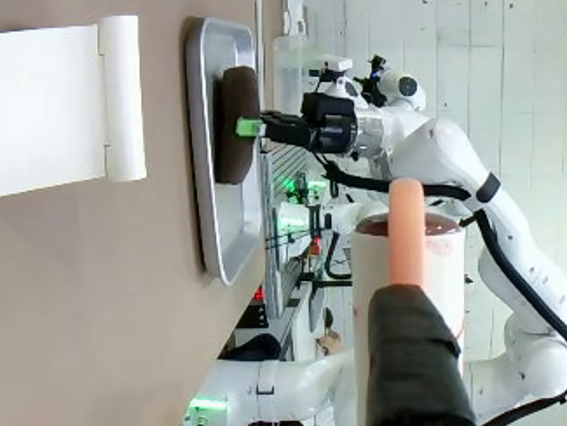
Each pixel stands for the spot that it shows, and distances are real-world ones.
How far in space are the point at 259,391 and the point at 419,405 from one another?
1.039 metres

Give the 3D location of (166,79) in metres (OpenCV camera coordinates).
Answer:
(-0.135, -0.153, 0.709)

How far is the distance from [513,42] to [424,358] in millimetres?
3939

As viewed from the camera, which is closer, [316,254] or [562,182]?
[316,254]

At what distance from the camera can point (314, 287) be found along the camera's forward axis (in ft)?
8.940

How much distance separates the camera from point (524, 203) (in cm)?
374.1

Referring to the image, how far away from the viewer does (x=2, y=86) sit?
366 mm

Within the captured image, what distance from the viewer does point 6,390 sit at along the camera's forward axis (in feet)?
1.262

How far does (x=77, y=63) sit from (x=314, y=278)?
2396 mm

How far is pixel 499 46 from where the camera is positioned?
3659mm

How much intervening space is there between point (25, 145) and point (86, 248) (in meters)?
0.155

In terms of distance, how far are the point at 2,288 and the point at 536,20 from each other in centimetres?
384.1

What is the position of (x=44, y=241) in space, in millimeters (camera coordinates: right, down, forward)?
(-178, 17, 451)

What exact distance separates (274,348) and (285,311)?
1.160ft

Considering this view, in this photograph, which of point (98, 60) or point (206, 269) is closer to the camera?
point (98, 60)

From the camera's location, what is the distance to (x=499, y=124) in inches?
146.22

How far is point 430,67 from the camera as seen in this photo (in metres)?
3.762

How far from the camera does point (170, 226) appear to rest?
2.377 ft

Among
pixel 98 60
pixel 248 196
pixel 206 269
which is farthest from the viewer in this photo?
pixel 248 196

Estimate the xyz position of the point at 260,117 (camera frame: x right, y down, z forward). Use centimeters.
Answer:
(-3.4, -13.8, 91.4)

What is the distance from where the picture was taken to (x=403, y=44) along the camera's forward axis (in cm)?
377.9

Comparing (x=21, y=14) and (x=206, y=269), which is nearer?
(x=21, y=14)

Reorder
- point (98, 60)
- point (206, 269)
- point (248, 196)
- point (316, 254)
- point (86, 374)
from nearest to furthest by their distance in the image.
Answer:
point (98, 60) → point (86, 374) → point (206, 269) → point (248, 196) → point (316, 254)
